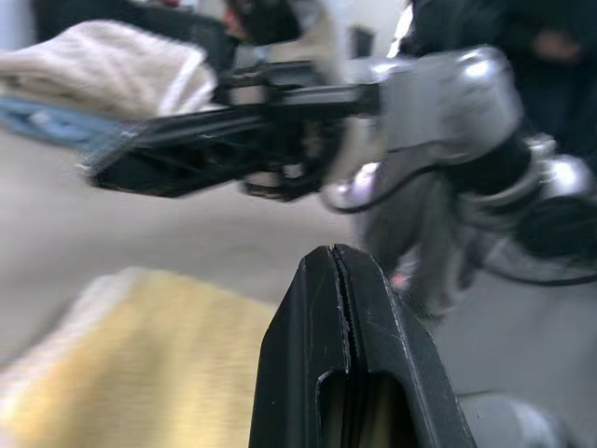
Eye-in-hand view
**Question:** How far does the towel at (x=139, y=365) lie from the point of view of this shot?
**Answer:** 6.6 in

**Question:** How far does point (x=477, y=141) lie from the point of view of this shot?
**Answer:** 8.9 in

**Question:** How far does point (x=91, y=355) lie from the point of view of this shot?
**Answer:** 6.6 in

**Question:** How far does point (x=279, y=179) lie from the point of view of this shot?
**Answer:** 6.7 in

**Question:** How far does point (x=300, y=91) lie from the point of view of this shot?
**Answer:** 6.1 in

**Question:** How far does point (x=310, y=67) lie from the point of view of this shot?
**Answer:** 6.6 in

